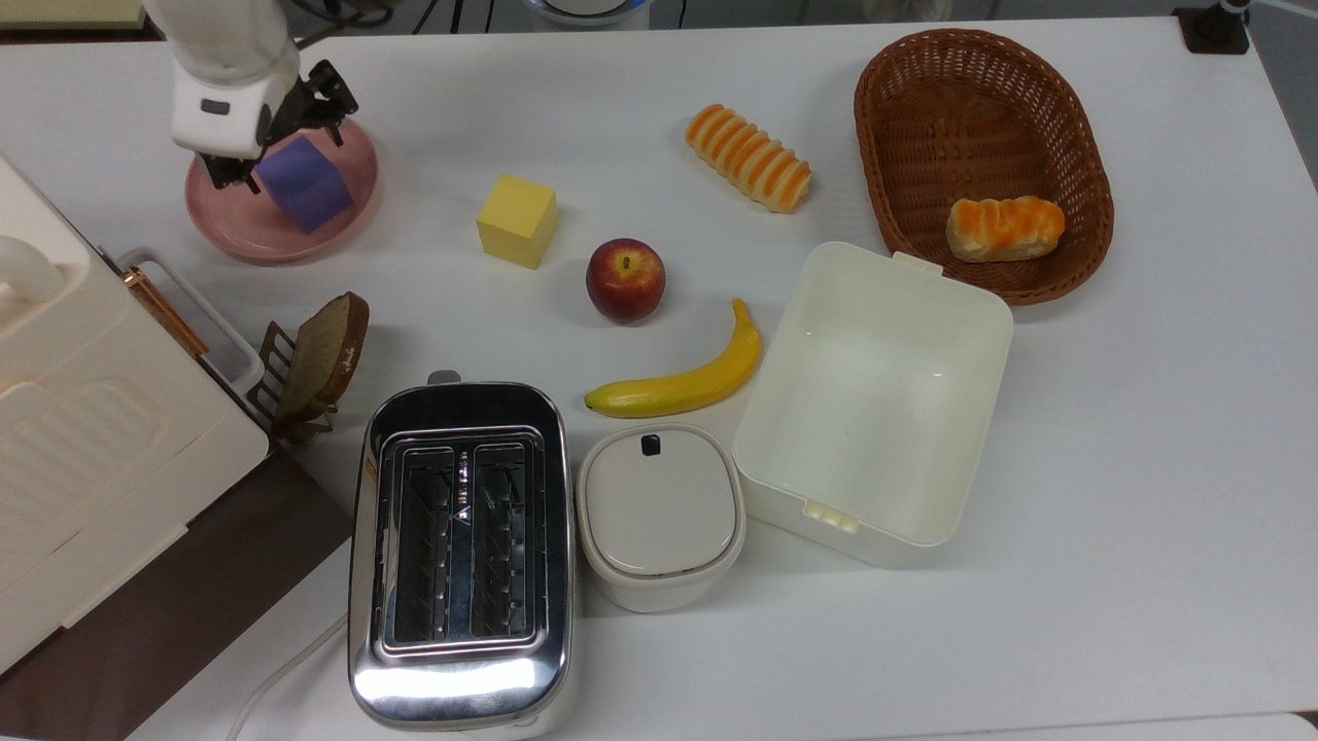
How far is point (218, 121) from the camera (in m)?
0.704
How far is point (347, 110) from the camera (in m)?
0.877
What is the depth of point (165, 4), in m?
0.610
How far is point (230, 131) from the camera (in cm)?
70.5
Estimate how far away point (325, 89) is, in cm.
84.0
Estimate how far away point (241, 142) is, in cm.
70.7
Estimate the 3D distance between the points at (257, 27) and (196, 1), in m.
0.056
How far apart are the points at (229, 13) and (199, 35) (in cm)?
2.9
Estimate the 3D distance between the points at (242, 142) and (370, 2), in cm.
14.7
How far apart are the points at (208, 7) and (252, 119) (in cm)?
10.5
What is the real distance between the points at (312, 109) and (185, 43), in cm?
20.9
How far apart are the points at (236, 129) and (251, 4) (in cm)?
10.3
